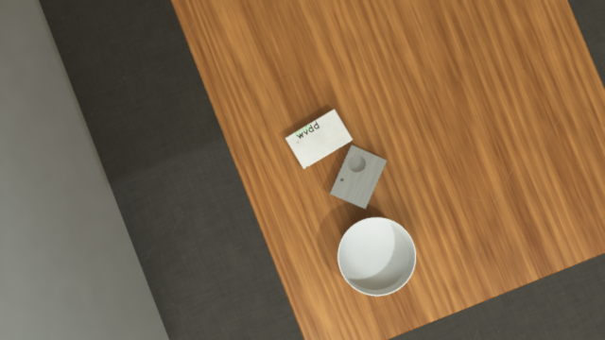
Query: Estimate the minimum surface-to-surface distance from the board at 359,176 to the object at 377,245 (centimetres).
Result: 1.3
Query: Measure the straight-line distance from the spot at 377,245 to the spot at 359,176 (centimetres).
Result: 10.1
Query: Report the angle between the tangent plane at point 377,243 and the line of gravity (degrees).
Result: 90
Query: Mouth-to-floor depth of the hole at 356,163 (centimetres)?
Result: 0.9
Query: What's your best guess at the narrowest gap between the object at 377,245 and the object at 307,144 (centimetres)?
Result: 10.3
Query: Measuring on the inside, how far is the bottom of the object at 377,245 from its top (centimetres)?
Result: 3.6
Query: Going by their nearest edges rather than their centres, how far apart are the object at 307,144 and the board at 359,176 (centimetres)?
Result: 0.5
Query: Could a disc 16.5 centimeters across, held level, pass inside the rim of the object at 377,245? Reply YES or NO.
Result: NO
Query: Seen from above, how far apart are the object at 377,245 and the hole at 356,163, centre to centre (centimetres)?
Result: 13.0
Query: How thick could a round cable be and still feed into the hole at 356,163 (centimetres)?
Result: 2.5
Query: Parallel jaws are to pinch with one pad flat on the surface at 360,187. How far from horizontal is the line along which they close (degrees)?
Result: 90
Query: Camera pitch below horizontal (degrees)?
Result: 88
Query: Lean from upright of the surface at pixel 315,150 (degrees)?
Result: 90
